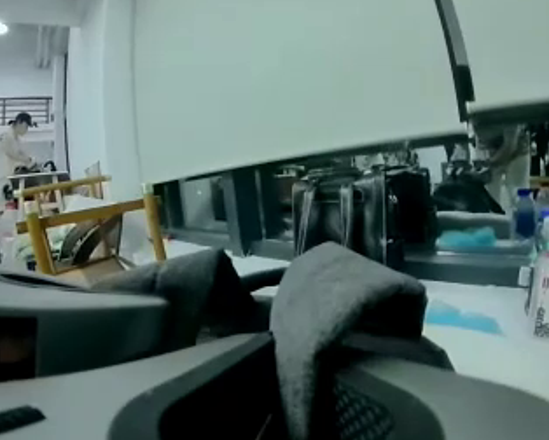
- Estimate the camera's range to the spot at pixel (79, 130).
- 2.07 meters
- How far apart, point to point, are the spot at pixel (476, 74) and the spot at pixel (126, 42)?
- 1.92 meters
- What's the distance to the spot at pixel (476, 74) from the camera position?
- 0.39 meters
- does the spot at pixel (219, 203) exceed 4 meters in distance from the camera
(yes/no)
- no
- Am I right that the spot at pixel (187, 42) is closer to the camera than the spot at pixel (172, 152), or not? (yes/no)
- yes
- How far is the spot at pixel (60, 107) from me, looking through this camera?
- 4.73 meters
- What is the distance between the spot at pixel (60, 107) and the spot at pixel (219, 203), measured point to point?
- 5.73 meters
